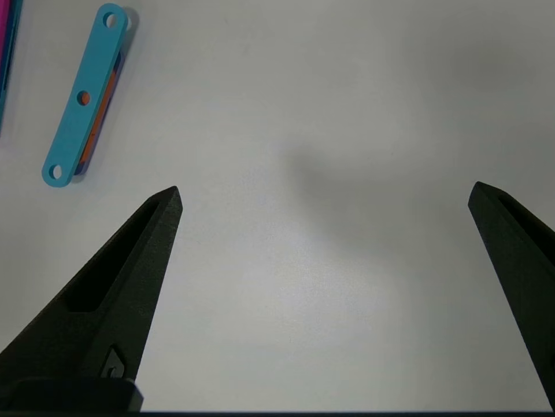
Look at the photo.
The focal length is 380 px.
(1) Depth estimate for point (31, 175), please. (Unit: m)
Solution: 0.265
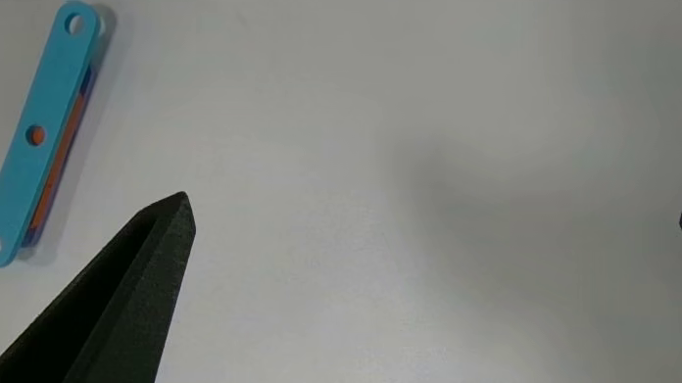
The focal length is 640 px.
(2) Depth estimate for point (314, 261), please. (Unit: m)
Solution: 0.257
